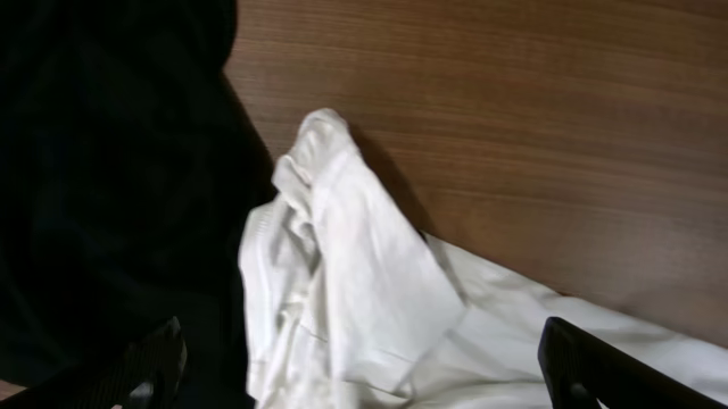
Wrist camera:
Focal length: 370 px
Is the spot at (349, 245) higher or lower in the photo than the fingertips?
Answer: Higher.
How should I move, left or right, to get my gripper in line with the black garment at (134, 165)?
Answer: Left.
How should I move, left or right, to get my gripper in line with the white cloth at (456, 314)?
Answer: Right.
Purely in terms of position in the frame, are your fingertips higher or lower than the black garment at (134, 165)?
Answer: Lower.
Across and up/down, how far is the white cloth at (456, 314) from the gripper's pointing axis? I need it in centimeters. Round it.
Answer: Right: 7 cm, then down: 12 cm.
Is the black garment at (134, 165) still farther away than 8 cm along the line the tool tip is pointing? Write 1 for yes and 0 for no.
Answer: 1
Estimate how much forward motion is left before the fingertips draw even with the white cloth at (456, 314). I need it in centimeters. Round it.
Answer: 14 cm.
